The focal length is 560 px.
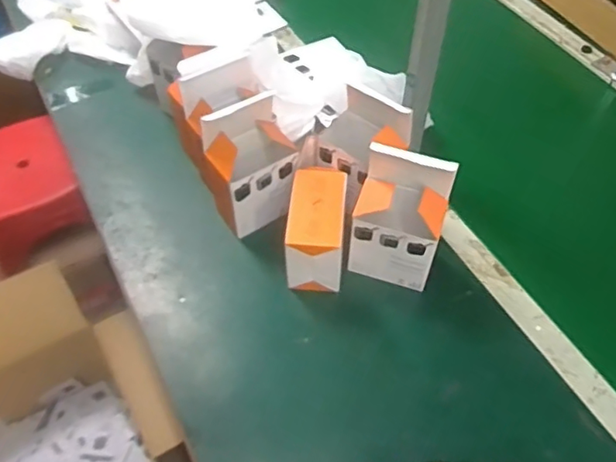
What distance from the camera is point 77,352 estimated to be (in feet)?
4.005

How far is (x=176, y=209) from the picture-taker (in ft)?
2.481

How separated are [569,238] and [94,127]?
2.749 feet

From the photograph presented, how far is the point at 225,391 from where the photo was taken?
605mm

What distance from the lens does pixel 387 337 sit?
25.41 inches

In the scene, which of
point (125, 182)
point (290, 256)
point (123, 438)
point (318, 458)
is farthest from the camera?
point (123, 438)

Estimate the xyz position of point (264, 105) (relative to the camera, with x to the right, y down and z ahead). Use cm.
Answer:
(-5.1, -14.8, 66.6)

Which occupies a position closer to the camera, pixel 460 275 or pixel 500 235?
pixel 460 275

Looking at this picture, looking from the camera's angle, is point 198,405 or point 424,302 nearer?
point 198,405

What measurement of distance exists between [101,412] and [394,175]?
0.942 m

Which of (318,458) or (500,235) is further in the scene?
(500,235)

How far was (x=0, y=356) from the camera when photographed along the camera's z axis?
3.894 feet

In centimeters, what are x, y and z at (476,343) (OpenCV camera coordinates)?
(19.1, 12.6, 63.2)

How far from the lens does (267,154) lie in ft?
2.340

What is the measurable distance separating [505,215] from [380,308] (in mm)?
557

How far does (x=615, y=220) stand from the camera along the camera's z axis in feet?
3.147

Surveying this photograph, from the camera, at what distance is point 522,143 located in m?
1.061

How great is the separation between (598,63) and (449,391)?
0.642 metres

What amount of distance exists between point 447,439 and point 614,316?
1.900 ft

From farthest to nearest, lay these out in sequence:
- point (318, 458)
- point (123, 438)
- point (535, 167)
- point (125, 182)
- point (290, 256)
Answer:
point (123, 438)
point (535, 167)
point (125, 182)
point (290, 256)
point (318, 458)

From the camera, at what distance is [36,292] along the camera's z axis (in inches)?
46.49

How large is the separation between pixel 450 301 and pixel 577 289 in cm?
49.9

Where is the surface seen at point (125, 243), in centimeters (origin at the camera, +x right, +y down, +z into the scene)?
(-22.8, 1.5, 70.9)
